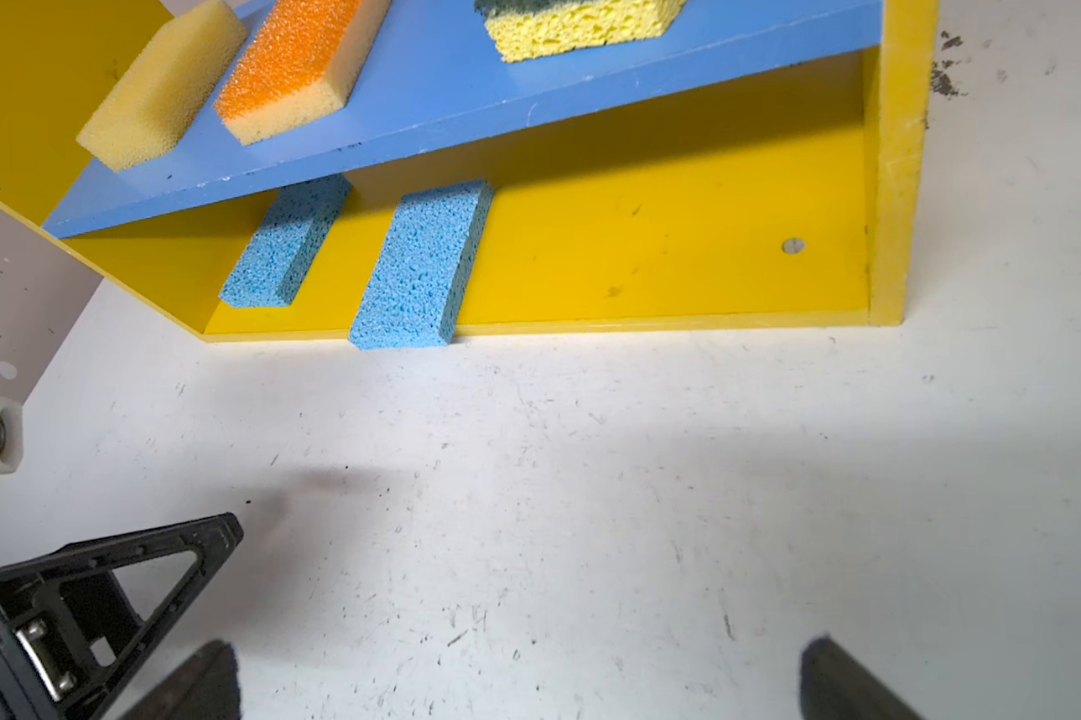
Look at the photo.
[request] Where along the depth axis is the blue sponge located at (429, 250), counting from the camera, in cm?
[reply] around 37.7 centimetres
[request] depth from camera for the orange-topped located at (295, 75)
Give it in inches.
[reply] around 9.9 inches
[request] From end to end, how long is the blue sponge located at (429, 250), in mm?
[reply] around 116 millimetres
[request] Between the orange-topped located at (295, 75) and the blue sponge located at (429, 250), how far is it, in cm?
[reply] around 14.3 centimetres
